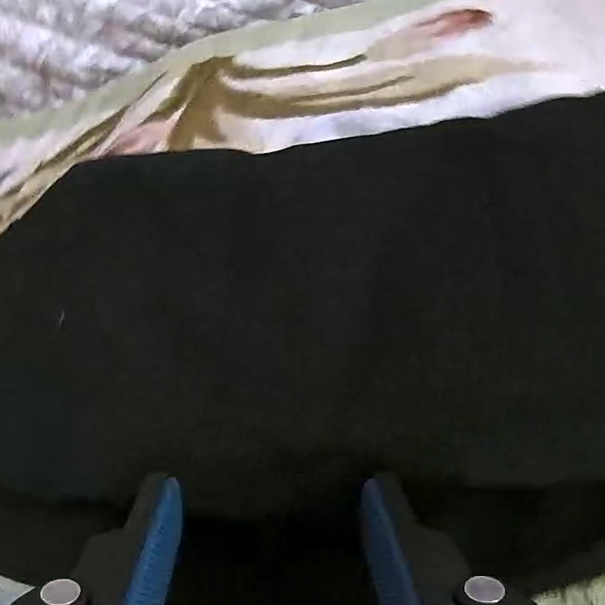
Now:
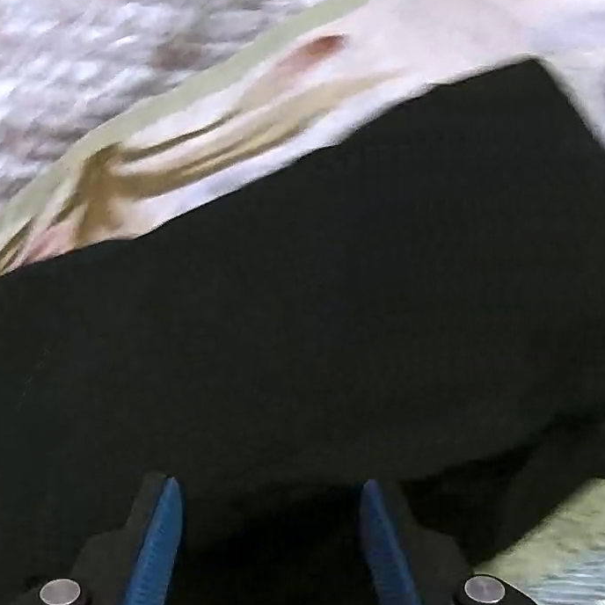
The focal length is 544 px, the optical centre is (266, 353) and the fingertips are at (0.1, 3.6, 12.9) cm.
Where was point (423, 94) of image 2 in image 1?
[585, 95]
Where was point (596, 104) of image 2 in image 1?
out of view
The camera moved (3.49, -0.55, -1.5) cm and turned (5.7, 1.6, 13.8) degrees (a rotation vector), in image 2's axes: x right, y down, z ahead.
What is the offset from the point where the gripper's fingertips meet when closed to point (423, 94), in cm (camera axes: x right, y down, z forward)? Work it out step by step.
Same point in image 1: (585, 95)
Lens distortion: too large to triangulate
Depth ≈ 20.0 cm
Right of the camera ≈ 6.5 cm
Down from the camera ≈ -10.7 cm
Offset = (right, down, depth) - fingertips = (6.5, -10.7, 20.0) - (0.1, 3.6, 12.9) = (6.4, -14.3, 7.1) cm
Is that point where the fingertips would close? no
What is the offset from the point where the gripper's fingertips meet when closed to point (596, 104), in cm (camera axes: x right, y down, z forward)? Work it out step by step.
Same point in image 1: out of view, so can't triangulate
Depth ≈ 18.4 cm
Right of the camera ≈ 14.2 cm
Down from the camera ≈ -10.7 cm
Offset = (right, down, depth) - fingertips = (14.2, -10.7, 18.4) - (0.1, 3.6, 12.9) = (14.1, -14.3, 5.5) cm
Is that point where the fingertips would close? no
